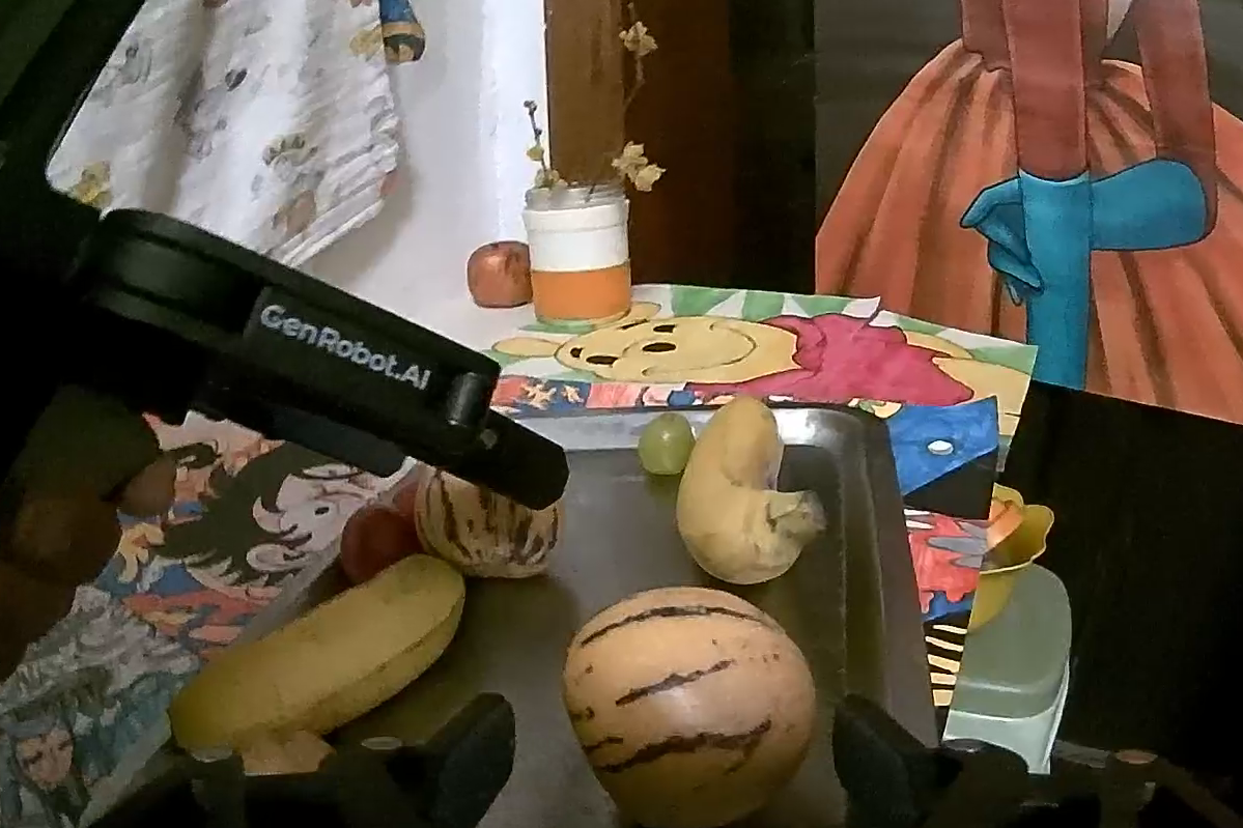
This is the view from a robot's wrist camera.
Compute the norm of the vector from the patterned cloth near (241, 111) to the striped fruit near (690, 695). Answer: Looks like 0.521 m.
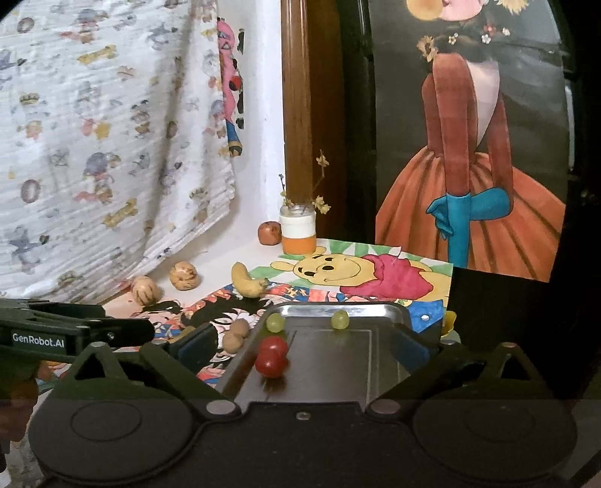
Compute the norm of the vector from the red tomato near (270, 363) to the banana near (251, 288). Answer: Looks like 0.174 m.
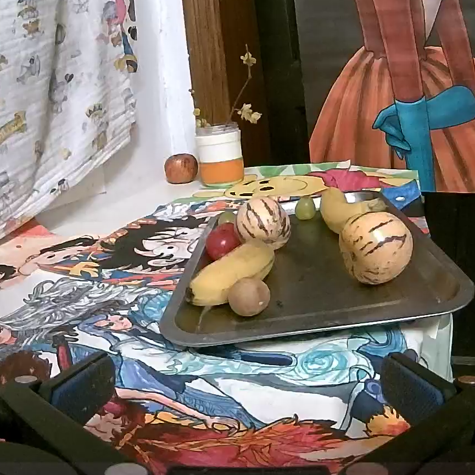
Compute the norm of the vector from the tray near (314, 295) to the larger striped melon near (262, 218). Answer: Looks like 0.099 m.
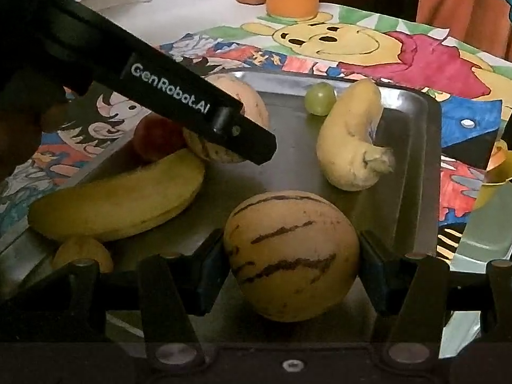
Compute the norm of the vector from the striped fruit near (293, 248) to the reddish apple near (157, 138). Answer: Looks like 0.157 m.
